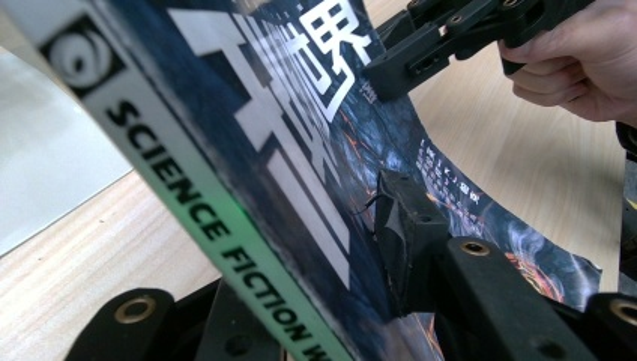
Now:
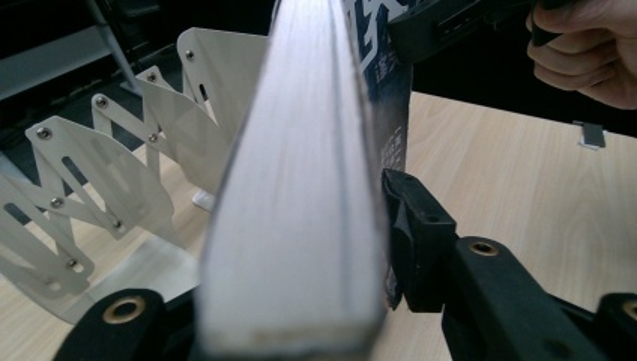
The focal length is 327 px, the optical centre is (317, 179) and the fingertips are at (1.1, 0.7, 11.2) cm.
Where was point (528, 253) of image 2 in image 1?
[499, 174]
